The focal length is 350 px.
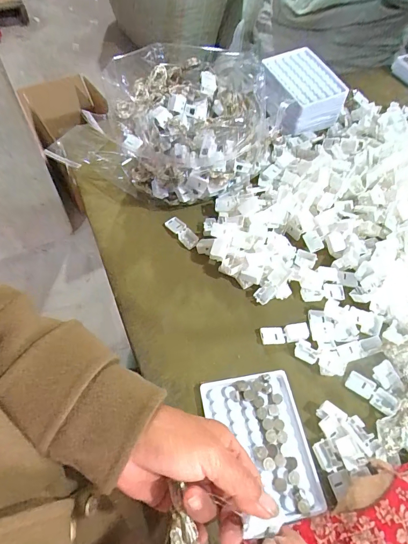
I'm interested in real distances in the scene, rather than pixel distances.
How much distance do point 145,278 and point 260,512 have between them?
0.275 metres

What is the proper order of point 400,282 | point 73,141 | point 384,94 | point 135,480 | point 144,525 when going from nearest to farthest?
point 135,480 → point 144,525 → point 400,282 → point 73,141 → point 384,94

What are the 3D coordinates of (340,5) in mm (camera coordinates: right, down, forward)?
(527, -1035, 1344)

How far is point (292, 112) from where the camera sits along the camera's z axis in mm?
553

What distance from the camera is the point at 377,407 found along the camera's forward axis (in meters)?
0.363

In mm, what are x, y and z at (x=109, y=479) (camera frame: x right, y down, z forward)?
(-62, 137, 229)

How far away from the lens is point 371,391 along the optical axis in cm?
36.8

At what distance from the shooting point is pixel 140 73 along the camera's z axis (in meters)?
0.470

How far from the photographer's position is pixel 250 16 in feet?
6.086

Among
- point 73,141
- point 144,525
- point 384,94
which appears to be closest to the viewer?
point 144,525

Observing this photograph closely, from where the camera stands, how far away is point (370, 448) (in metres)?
0.337

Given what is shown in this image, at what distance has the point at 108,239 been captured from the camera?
0.459 metres

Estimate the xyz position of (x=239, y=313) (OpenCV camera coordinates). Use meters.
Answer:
(0.042, 0.050, 0.415)

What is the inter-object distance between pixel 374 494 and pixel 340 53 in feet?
5.784

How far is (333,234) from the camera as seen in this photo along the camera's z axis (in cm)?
45.3

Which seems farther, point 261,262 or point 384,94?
point 384,94

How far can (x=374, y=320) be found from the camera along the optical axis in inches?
16.01

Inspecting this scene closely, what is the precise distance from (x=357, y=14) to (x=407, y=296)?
4.806 feet

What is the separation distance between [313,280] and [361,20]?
1495 millimetres

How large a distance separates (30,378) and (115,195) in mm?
324

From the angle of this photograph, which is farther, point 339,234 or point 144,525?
point 339,234

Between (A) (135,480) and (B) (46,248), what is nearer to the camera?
(A) (135,480)

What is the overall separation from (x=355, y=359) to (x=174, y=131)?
34.2 cm
